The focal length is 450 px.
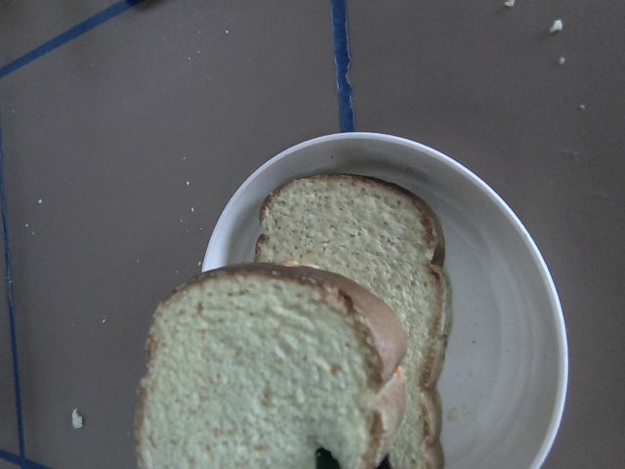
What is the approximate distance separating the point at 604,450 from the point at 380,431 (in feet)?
0.41

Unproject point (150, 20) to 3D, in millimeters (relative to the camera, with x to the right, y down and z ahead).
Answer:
(-121, -158, 335)

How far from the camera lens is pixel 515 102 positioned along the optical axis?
208 millimetres

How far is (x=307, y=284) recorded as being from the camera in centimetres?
14.5

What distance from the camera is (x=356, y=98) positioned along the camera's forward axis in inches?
9.82

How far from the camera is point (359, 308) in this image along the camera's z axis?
14.4cm

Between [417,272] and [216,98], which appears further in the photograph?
[216,98]

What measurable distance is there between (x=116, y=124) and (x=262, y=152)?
0.15m

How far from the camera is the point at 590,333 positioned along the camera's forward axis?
0.20 m

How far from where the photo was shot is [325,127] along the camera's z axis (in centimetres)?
26.0

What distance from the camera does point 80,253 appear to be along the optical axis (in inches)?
15.44

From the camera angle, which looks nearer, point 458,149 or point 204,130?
point 458,149

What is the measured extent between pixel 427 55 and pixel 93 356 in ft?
1.16

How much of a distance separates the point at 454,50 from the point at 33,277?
42.2 centimetres

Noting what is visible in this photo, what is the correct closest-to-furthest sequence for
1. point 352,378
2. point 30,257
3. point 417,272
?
point 352,378, point 417,272, point 30,257

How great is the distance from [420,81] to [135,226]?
240 millimetres

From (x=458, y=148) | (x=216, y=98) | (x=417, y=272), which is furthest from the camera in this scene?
(x=216, y=98)

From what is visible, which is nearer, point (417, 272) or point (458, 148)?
point (417, 272)

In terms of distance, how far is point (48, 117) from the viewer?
1.350 ft

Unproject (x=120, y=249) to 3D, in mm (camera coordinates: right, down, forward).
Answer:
(-155, 13, 363)

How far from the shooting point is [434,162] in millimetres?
228

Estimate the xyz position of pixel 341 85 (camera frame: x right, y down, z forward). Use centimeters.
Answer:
(1.6, -8.3, 25.4)

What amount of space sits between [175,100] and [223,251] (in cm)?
12.5
